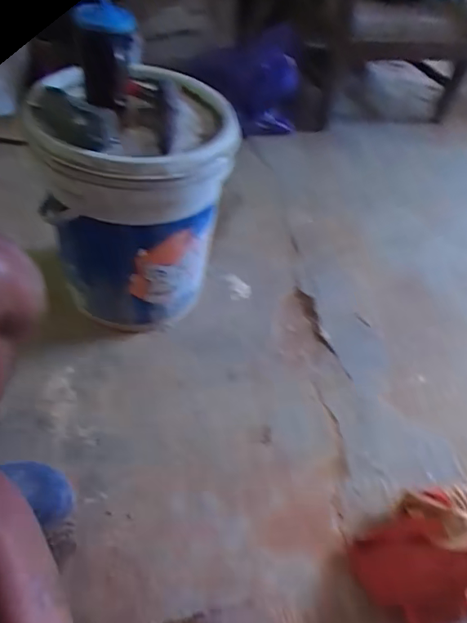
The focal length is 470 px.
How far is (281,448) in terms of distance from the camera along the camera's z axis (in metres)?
0.78

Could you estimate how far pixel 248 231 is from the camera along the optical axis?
1.22m

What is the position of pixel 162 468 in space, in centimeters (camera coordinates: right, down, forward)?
(-10.9, 24.2, 72.4)

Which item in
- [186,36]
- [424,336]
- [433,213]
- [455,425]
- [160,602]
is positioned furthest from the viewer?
[186,36]

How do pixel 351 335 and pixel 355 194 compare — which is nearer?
pixel 351 335

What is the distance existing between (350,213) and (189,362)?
0.65 meters

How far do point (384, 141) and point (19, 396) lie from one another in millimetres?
1254

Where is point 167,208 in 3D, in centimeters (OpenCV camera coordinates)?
(-9.4, -14.8, 67.1)

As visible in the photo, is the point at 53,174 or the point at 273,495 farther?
the point at 273,495

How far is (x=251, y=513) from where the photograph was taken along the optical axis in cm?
70.0

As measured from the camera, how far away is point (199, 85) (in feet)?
2.62

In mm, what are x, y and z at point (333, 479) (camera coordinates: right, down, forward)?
(161, 270, 750)

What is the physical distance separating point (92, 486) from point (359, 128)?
4.453 feet

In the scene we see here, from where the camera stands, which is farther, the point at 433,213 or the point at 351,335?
the point at 433,213

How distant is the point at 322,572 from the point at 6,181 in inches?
42.99

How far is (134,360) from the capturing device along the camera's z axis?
33.82 inches

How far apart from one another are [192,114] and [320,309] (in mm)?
468

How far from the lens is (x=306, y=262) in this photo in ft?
3.59

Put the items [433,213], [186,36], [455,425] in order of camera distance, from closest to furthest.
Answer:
[455,425]
[433,213]
[186,36]

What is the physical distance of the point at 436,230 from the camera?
1.16 meters

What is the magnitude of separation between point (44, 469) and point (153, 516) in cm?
16.8

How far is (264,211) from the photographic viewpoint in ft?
4.01

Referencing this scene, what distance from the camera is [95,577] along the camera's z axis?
0.62 metres
